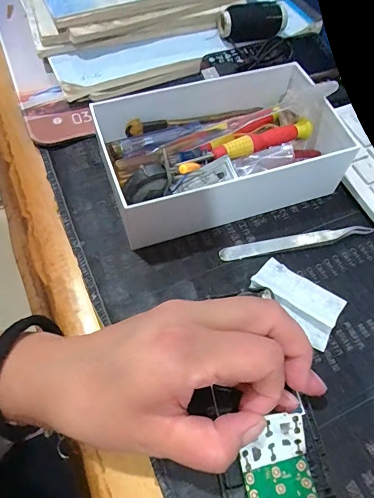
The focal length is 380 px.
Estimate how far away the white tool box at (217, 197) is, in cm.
28.8
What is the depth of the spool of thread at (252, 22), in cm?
35.1
